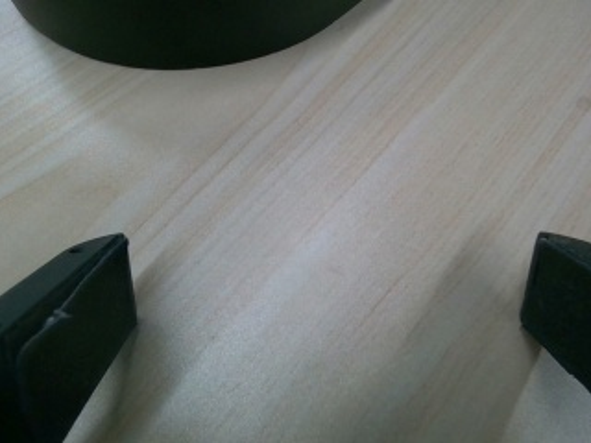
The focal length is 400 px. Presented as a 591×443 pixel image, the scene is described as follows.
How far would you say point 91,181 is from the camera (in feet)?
0.387

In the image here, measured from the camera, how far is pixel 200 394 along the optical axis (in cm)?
9.3

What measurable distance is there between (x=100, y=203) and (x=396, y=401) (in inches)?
3.74

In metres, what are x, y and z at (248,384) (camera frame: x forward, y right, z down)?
(0.094, -0.011, 0.039)

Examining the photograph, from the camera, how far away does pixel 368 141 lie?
0.410 ft

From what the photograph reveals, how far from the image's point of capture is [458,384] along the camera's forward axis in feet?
0.312

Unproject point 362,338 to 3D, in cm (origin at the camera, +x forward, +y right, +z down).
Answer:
(9.9, 1.7, 2.9)

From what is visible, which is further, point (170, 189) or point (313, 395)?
point (170, 189)

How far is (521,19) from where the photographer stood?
15.0 centimetres

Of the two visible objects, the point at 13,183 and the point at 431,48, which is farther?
the point at 431,48

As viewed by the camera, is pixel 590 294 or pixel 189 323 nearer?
pixel 590 294

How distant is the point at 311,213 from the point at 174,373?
0.055m

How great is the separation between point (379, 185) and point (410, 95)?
0.037 m

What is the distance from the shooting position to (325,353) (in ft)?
0.320

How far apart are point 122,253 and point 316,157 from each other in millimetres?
64

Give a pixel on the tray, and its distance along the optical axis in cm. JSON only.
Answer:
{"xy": [174, 28], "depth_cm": 12.4}

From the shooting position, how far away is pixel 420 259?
0.356ft

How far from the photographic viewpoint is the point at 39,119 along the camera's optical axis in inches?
5.04
